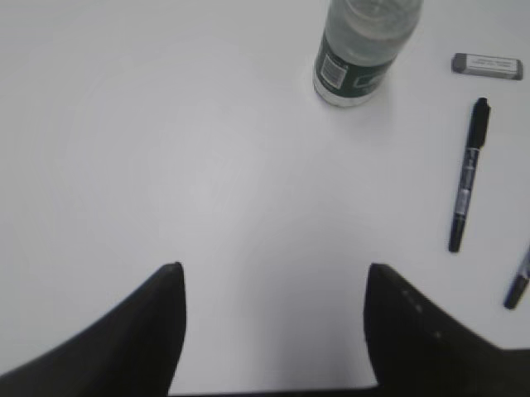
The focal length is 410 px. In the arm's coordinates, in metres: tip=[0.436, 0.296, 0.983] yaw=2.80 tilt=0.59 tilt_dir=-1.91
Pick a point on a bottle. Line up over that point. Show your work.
Bottle: at (367, 32)
Spot straight below the gripper: (268, 286)
Error right in the picture ~ 0.058 m
Error up in the picture ~ 0.156 m
Picture right, in the arm's axes = (cos(yaw), sin(yaw)) = (cos(2.80), sin(2.80)) = (-0.942, 0.335)
Picture up, in the arm's axes = (-sin(yaw), cos(yaw)) = (-0.335, -0.942)
Move = error right * picture right + error up * picture up = 0.058 * (-0.942, 0.335) + 0.156 * (-0.335, -0.942) = (-0.107, -0.128) m
Goal = tip + move = (0.436, 0.296) + (-0.107, -0.128) = (0.329, 0.168) m
Length of the move = sqrt((-0.107)**2 + (-0.128)**2) = 0.167 m
Lined up before the move (within 0.02 m)? 0.167 >= 0.02, so no
